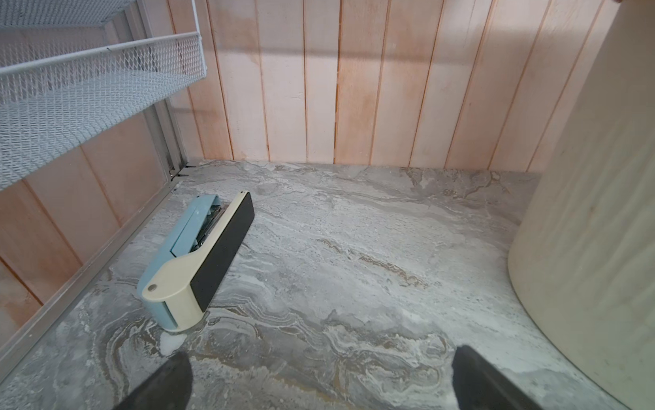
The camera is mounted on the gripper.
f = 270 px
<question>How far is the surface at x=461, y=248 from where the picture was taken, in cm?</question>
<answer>About 30.3cm.</answer>
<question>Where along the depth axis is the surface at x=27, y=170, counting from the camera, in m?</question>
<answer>About 0.145m.</answer>
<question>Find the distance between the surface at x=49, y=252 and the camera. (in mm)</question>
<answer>About 285mm.</answer>
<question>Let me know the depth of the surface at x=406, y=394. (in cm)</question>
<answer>About 18.6cm.</answer>
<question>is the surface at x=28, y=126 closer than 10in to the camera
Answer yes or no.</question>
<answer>Yes.</answer>
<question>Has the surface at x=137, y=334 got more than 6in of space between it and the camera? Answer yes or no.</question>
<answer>Yes.</answer>
